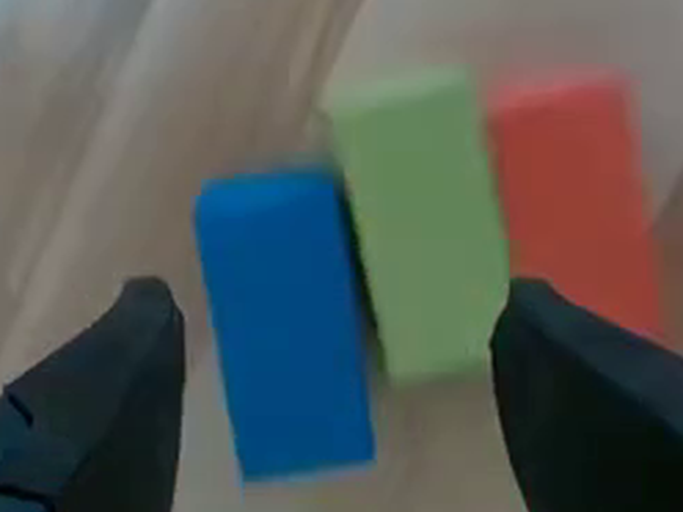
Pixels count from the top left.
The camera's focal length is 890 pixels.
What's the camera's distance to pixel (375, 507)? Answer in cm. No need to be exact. Approximately 23 cm
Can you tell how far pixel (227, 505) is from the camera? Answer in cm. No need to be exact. Approximately 23 cm
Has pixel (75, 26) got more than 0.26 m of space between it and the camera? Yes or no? No
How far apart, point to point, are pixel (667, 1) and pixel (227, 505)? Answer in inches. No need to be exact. Approximately 6 in
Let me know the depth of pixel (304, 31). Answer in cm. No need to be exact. Approximately 20 cm
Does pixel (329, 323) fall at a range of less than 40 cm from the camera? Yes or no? Yes
